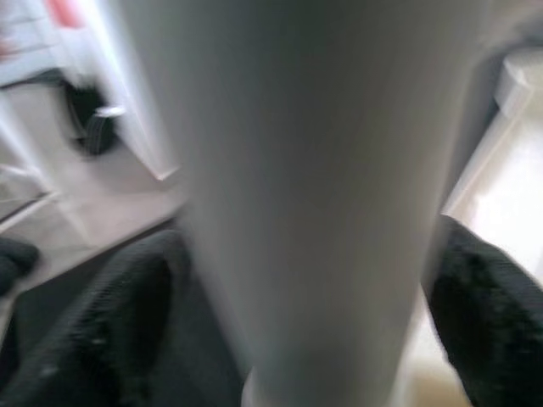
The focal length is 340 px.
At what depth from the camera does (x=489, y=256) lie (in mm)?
72

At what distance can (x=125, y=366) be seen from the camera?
0.206 ft

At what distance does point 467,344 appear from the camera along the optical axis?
6.9 cm

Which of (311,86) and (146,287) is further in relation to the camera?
(146,287)

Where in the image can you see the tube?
[314,196]

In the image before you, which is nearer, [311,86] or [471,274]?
[311,86]

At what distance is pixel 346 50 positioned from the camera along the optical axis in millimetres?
41

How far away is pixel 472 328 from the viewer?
6.8 cm

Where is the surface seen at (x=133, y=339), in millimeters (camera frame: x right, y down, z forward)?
(-26, 26, 65)

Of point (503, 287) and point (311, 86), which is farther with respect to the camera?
point (503, 287)

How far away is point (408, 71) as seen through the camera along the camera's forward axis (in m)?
0.043

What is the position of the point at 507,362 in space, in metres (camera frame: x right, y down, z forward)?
(0.042, 0.028, 0.060)

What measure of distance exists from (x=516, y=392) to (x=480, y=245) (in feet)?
0.095

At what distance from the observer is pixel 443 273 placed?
0.073 metres

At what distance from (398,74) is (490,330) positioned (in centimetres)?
5.2

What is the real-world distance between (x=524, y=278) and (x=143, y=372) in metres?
0.076

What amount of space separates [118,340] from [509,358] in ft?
0.229

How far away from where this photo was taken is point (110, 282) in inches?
2.60
